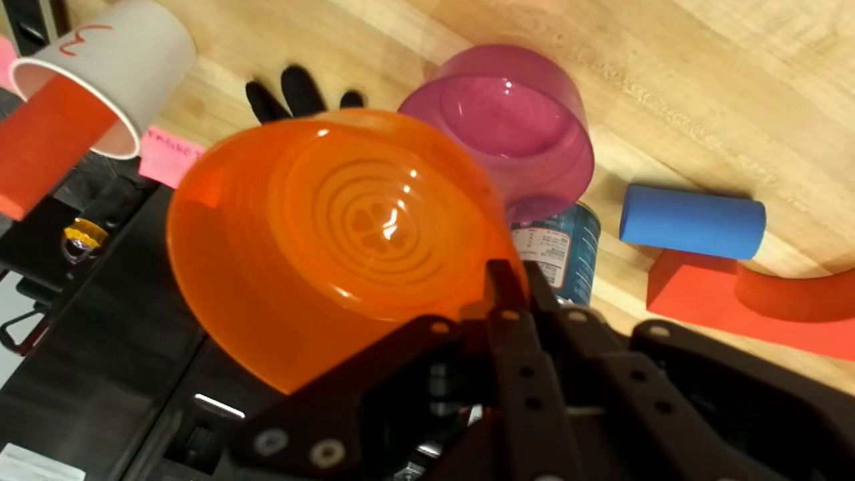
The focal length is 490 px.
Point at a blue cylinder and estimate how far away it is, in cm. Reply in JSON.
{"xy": [681, 221], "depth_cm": 30.4}
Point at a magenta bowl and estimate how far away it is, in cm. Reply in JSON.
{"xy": [499, 101], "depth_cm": 30.6}
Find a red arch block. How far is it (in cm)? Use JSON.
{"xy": [793, 312], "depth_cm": 34.4}
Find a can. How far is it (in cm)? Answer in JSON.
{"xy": [556, 241], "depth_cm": 34.0}
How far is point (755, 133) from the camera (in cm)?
27.4
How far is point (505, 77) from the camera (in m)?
0.242
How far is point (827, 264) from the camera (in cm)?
33.9
